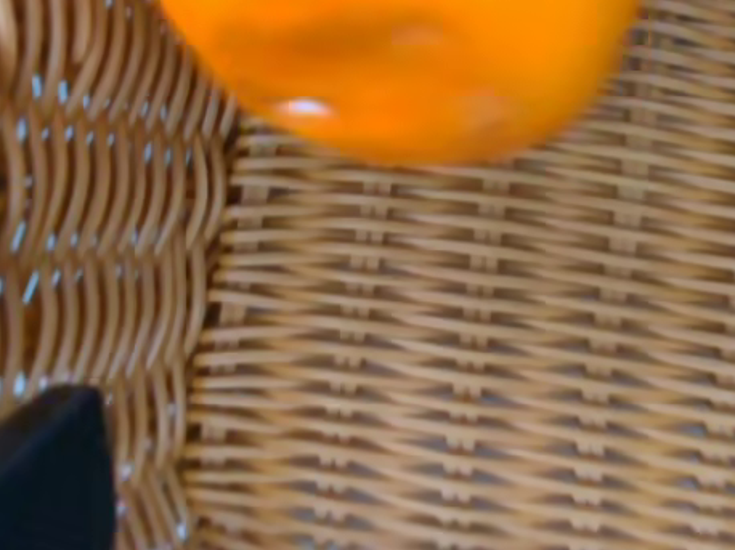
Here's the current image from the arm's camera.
Input: Does the tan basket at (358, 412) lie left or right of the jaws?
Output: Left.
Input: distance from camera to the tan basket in centimeters?
Output: 21.7 centimetres.
